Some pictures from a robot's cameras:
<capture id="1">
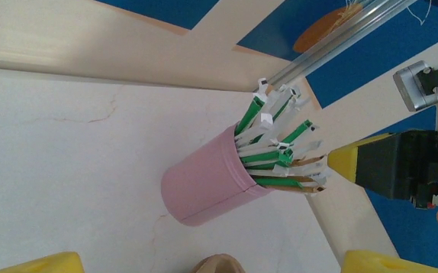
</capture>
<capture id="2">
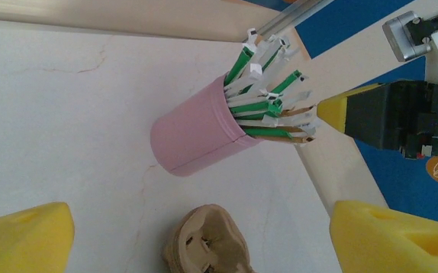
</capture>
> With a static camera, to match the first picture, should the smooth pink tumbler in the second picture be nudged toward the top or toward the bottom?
toward the bottom
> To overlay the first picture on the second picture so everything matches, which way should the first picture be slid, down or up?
up
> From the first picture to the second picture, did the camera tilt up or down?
down
